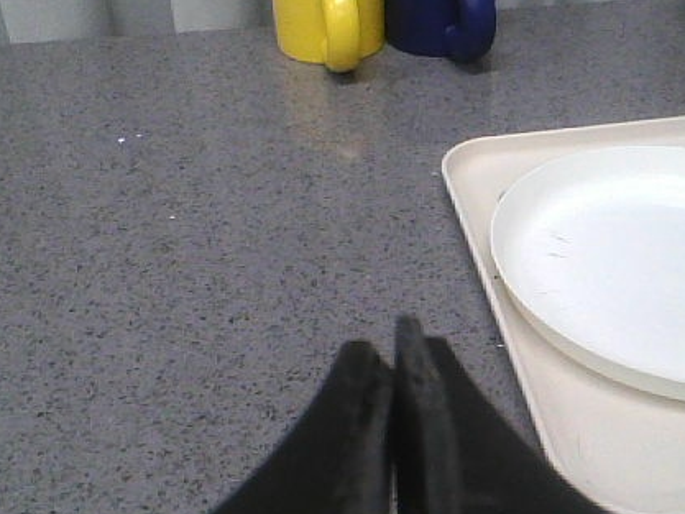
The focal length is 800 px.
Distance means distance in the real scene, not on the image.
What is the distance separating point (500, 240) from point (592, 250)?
0.049 meters

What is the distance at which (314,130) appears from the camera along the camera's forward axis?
533mm

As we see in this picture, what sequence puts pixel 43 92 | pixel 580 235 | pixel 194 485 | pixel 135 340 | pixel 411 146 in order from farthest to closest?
pixel 43 92, pixel 411 146, pixel 580 235, pixel 135 340, pixel 194 485

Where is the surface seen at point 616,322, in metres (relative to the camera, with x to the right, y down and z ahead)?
(0.126, 0.030, 0.366)

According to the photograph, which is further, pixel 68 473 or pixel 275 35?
pixel 275 35

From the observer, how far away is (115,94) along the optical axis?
594mm

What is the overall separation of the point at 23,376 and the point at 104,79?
311 millimetres

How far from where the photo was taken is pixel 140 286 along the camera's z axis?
0.413m

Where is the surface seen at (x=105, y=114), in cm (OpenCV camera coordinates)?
(-16.5, -10.0, 57.1)

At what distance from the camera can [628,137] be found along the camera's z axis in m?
0.489

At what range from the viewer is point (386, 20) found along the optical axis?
62.5cm

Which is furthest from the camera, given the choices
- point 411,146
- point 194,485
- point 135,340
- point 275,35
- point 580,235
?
point 275,35

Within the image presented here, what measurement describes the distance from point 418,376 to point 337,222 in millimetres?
343

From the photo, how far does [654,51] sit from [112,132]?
403 millimetres

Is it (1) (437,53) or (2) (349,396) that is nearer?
(2) (349,396)

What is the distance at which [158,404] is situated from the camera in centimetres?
35.0

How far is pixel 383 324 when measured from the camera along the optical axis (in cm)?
37.9

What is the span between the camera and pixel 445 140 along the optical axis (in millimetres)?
513

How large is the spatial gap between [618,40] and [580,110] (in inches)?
4.98

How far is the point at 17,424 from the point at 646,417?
25.7 centimetres

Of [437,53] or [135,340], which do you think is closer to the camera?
[135,340]

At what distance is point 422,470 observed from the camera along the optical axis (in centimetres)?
9.1

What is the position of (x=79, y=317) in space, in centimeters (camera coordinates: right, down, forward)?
(-12.5, 2.9, 39.9)
